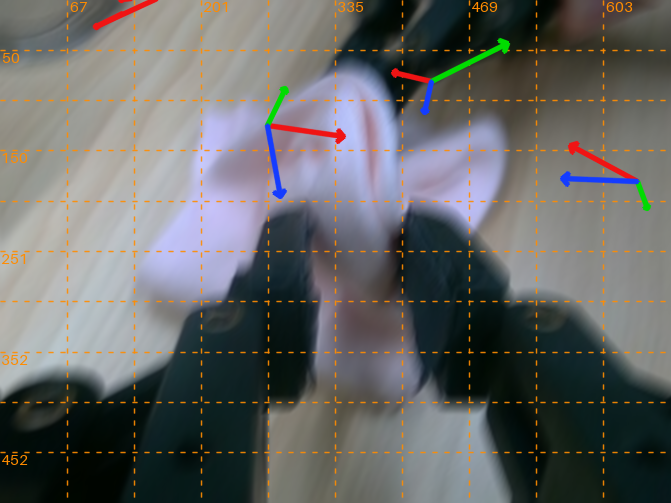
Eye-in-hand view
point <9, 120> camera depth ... 0.171 metres
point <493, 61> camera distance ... 0.208 metres
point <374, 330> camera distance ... 0.114 metres
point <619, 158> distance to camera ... 0.183 metres
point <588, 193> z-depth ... 0.173 metres
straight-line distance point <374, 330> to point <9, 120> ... 0.163 metres
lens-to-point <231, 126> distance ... 0.174 metres
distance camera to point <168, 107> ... 0.180 metres
